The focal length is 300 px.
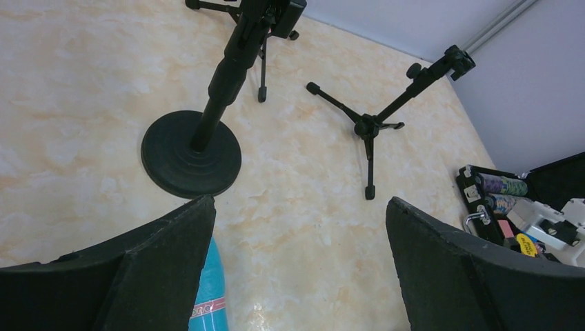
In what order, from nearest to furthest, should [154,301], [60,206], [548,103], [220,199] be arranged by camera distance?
[154,301]
[60,206]
[220,199]
[548,103]

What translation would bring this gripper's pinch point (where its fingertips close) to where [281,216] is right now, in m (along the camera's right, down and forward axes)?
(-0.020, 0.043, 0.216)

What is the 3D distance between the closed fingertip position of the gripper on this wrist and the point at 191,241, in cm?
5.3

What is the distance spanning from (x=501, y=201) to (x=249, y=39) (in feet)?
1.881

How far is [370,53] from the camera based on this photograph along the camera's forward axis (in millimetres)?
681

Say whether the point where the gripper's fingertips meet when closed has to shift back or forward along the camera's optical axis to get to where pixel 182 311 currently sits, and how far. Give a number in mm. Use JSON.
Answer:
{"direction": "back", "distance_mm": 38}

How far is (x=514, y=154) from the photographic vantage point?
0.758 meters

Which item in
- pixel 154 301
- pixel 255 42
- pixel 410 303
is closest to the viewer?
pixel 154 301

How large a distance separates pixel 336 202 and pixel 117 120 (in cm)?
28.8

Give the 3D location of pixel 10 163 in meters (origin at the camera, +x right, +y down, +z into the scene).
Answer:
(-0.249, -0.002, 0.256)

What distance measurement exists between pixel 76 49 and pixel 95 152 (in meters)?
0.135

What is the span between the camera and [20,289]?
48 millimetres

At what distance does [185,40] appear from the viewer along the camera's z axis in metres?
0.423

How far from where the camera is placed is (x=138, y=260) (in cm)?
8.1

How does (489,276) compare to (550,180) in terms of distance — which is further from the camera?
(550,180)

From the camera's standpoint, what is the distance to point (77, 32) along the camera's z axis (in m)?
0.345

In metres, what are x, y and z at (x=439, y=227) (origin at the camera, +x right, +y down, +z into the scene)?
(0.048, 0.021, 0.101)

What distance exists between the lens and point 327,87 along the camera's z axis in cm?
53.5

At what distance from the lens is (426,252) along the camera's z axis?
99 millimetres

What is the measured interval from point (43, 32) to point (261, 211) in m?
0.312

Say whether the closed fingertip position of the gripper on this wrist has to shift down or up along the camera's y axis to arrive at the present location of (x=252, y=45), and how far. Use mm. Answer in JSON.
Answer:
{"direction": "up", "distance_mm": 105}

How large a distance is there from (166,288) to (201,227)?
3.5 centimetres

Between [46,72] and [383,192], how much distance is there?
0.457m

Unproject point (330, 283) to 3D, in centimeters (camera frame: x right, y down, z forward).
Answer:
(4.0, 14.1, 35.6)

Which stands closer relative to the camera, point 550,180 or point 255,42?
point 255,42

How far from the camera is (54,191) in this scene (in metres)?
0.262

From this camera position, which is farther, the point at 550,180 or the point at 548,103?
the point at 548,103
